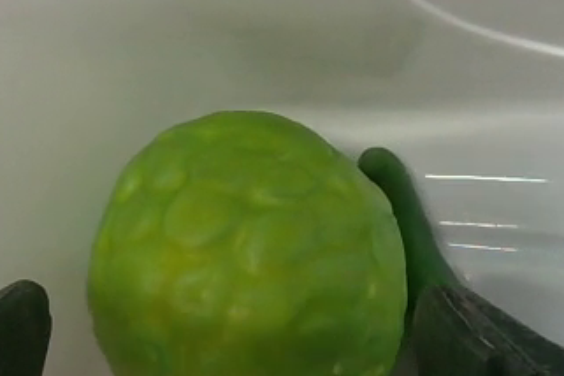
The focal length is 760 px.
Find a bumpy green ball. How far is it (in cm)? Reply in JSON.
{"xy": [246, 271], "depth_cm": 14.6}
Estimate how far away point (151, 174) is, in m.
0.157
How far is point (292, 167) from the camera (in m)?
0.156
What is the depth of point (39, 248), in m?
0.162
